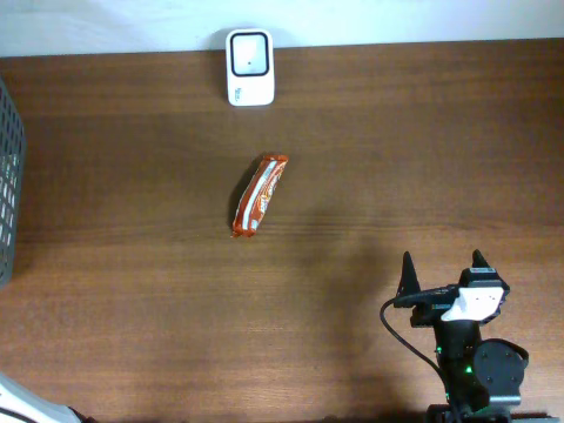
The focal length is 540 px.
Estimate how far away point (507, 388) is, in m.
0.588
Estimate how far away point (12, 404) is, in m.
0.578
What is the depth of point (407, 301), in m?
0.720
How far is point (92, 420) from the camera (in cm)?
70.3
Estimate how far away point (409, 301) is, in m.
0.720
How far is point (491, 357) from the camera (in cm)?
60.4
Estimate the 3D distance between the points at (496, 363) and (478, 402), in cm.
5.1
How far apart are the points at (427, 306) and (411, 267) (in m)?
0.063
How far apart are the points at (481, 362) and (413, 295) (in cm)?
12.9
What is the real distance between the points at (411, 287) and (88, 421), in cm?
46.2
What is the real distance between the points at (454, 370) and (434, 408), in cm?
7.4
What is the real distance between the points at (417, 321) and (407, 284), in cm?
5.6
